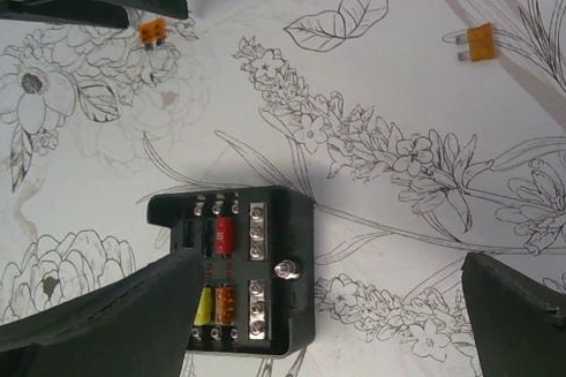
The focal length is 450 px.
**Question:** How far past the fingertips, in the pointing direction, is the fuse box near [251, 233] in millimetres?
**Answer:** about 59 millimetres

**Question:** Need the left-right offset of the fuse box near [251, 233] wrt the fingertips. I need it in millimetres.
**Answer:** left by 40 millimetres

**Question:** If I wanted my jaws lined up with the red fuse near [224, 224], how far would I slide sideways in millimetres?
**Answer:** left by 55 millimetres

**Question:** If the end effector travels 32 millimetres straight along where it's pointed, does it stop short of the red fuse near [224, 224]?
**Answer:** yes

